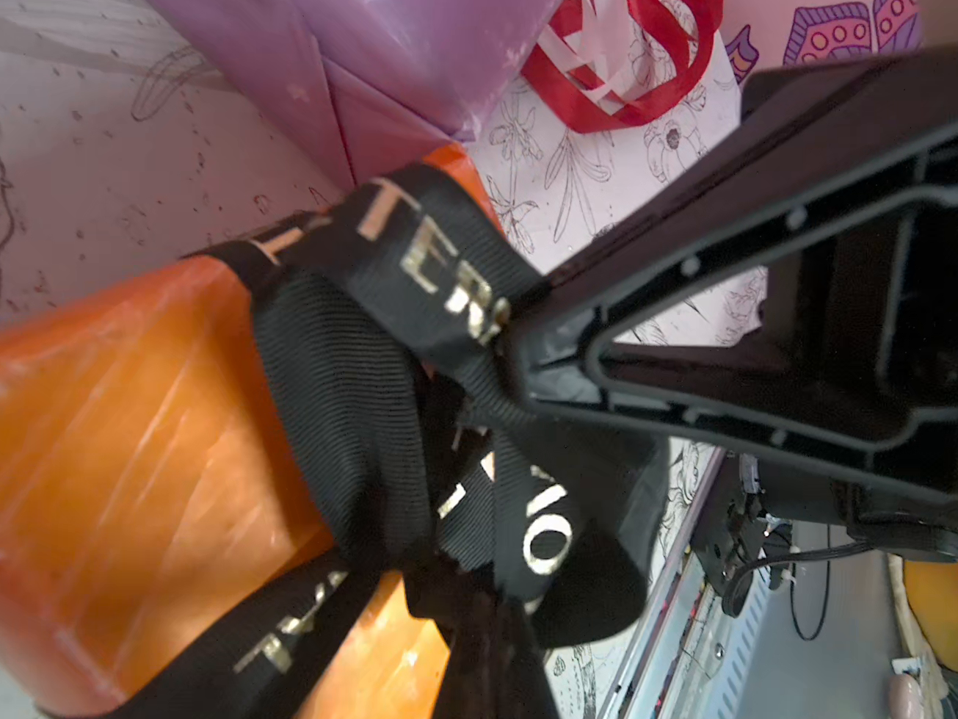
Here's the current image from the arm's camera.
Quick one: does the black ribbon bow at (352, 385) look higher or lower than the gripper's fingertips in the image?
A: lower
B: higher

B

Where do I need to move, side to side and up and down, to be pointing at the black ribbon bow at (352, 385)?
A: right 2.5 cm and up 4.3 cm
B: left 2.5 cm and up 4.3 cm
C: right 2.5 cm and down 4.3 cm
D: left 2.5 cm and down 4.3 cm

B

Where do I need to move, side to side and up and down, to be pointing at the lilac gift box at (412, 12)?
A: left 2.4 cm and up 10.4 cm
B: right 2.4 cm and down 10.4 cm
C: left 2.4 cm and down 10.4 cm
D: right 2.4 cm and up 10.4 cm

A

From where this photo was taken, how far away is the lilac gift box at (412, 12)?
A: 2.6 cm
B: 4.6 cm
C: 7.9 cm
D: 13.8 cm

D

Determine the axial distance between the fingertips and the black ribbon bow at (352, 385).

1.2 cm.

